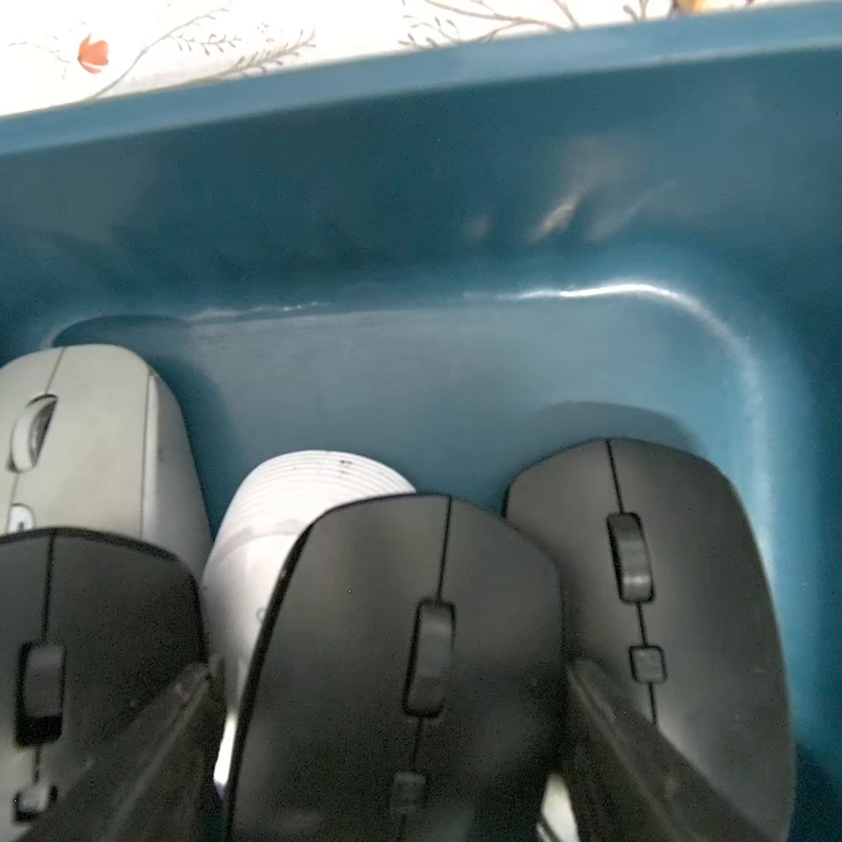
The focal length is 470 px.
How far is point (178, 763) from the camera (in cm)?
7.6
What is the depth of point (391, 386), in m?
0.132
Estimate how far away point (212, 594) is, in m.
0.107
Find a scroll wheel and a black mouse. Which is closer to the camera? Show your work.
Scroll wheel: at (34, 419), depth ≈ 11.5 cm
Black mouse: at (399, 723), depth ≈ 8.1 cm
Compare the depths: 8.1 < 11.5
Closer to the camera: black mouse
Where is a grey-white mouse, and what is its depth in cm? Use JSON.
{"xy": [67, 448], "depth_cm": 11.2}
